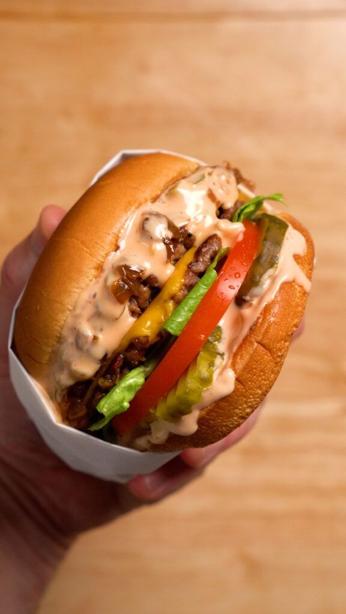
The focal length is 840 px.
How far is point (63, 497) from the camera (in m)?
0.424
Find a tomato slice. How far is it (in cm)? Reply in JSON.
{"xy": [193, 330], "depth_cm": 30.4}
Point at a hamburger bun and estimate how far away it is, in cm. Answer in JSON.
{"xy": [88, 261], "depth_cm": 30.4}
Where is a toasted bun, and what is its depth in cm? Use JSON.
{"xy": [254, 361], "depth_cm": 31.2}
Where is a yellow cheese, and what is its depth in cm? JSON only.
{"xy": [158, 305], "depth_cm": 30.8}
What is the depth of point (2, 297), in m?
0.423
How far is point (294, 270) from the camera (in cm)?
32.2
